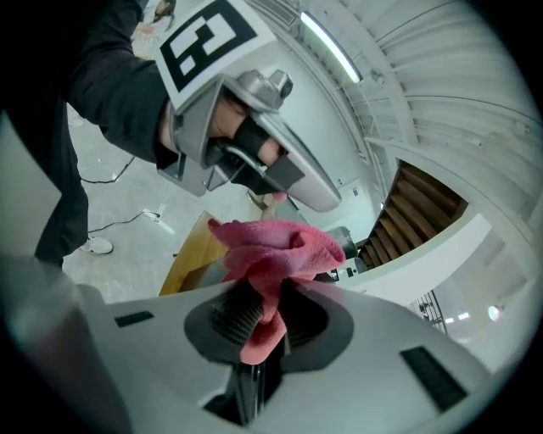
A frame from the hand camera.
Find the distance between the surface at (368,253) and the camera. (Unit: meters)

I'd say 2.468 meters.

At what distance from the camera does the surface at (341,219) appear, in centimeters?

That's 390.0 centimeters.

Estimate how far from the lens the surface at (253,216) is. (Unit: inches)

The depth is 96.1 inches.

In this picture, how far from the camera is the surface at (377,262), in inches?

It's 85.0 inches away.

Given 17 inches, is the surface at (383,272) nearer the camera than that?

No.

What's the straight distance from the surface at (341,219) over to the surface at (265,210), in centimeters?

The distance is about 273.4 centimeters.

